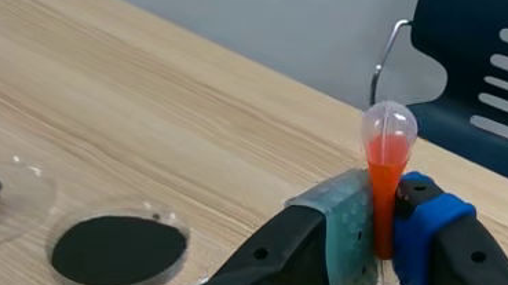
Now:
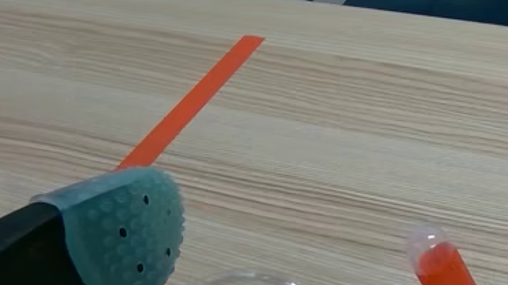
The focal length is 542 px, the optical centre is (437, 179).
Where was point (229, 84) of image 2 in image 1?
hidden
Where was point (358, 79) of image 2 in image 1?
hidden
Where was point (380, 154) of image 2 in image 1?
out of view
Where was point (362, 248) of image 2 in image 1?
out of view
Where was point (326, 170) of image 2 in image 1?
out of view
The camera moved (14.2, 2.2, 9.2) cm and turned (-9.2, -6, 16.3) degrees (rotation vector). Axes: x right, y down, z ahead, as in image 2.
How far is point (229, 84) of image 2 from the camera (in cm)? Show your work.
In image 1: hidden, so can't triangulate
Depth by eye ≈ 39.2 cm
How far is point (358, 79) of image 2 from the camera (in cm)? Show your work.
In image 1: hidden, so can't triangulate
Depth by eye ≈ 39.0 cm
